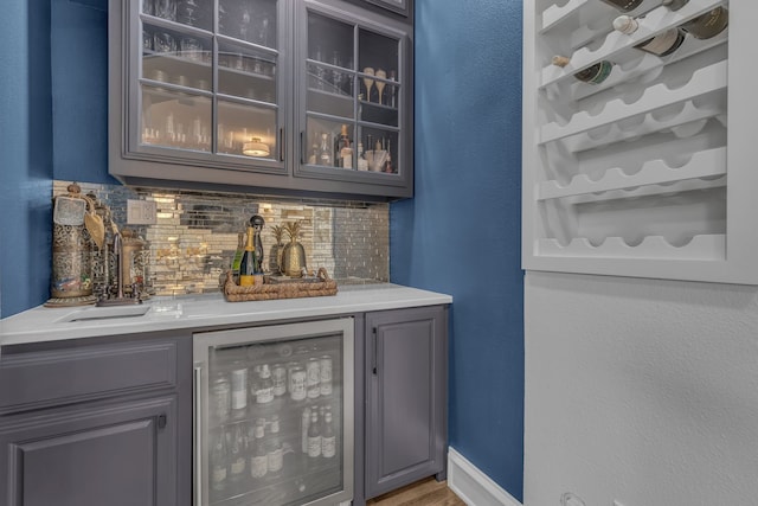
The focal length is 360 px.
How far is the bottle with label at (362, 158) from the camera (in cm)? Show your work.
Edge pixels: (362, 143), (362, 171)
Real span ≈ 14.8 cm
Span in pixels = 171 - 143 = 28 px
Distance = focal length * real span / span in pixels = 360 * 14.8 / 28 = 190.3 cm
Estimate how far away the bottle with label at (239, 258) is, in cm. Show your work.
Edge pixels: (244, 232), (235, 279)
Real span ≈ 24.8 cm
Span in pixels = sqrt((244 - 235)^2 + (279 - 232)^2) = 48 px
Distance = focal length * real span / span in pixels = 360 * 24.8 / 48 = 186.0 cm
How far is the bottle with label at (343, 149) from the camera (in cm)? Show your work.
Edge pixels: (342, 124), (345, 168)
Real span ≈ 23.4 cm
Span in pixels = sqrt((345 - 342)^2 + (168 - 124)^2) = 44 px
Distance = focal length * real span / span in pixels = 360 * 23.4 / 44 = 191.5 cm
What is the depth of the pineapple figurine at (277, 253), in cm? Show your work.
Edge pixels: (279, 225), (274, 274)
Real span ≈ 27.2 cm
Span in pixels = sqrt((279 - 274)^2 + (274 - 225)^2) = 49 px
Distance = focal length * real span / span in pixels = 360 * 27.2 / 49 = 199.8 cm
